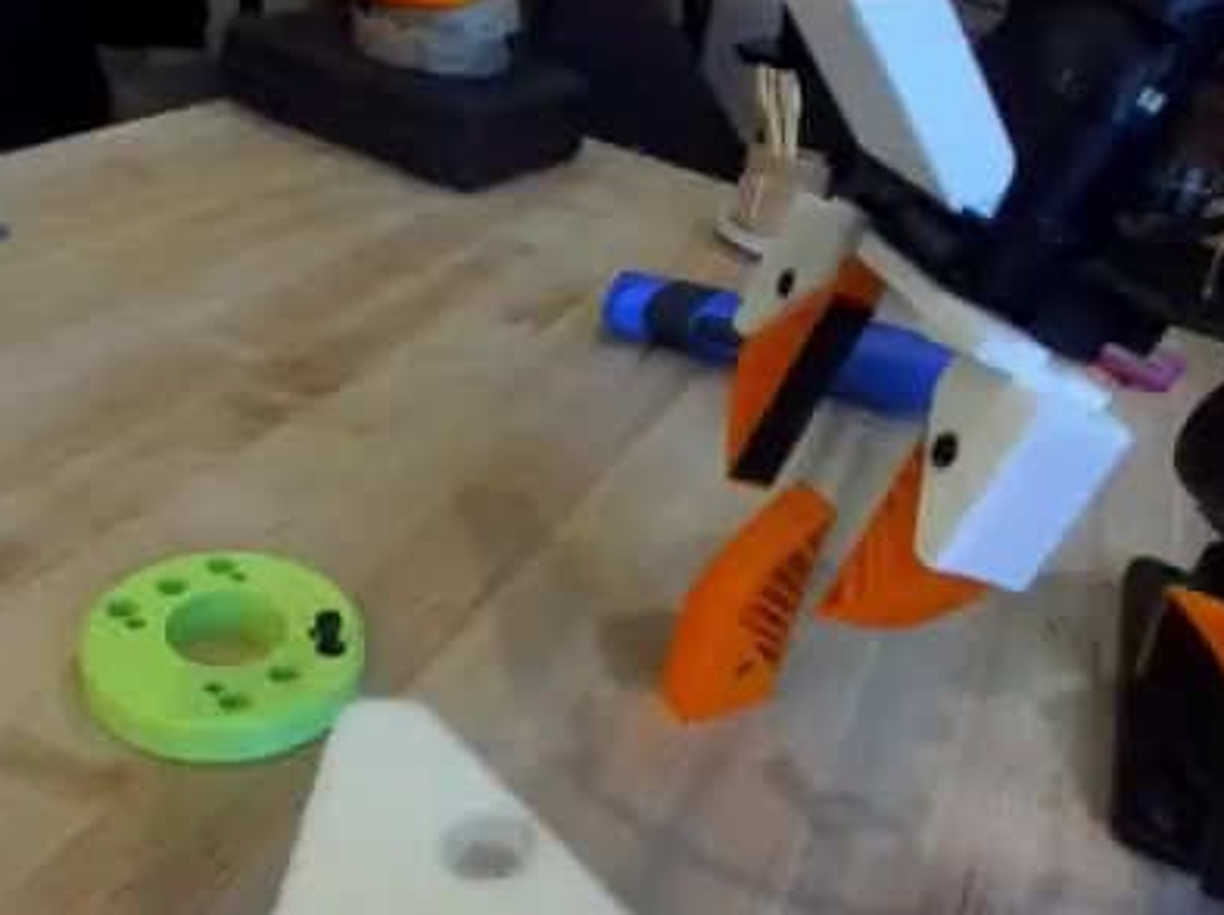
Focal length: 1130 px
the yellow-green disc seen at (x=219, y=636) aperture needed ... 8.7 centimeters
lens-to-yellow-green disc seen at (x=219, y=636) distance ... 39.7 centimeters
